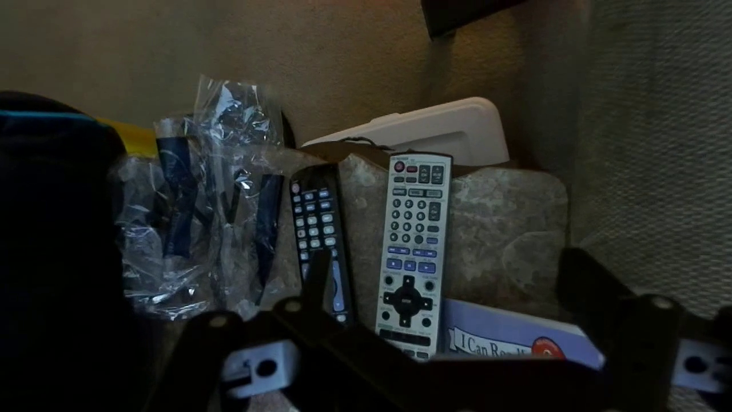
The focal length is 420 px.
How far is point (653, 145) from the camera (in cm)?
19.2
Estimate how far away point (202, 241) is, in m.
0.384
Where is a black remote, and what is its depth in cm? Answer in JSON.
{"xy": [321, 240], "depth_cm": 34.9}
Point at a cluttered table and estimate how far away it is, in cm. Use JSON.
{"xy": [503, 235], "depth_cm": 32.4}
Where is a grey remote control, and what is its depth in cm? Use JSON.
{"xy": [413, 245], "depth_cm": 32.6}
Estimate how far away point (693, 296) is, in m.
0.175
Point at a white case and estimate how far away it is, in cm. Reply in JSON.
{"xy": [446, 128], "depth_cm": 74.1}
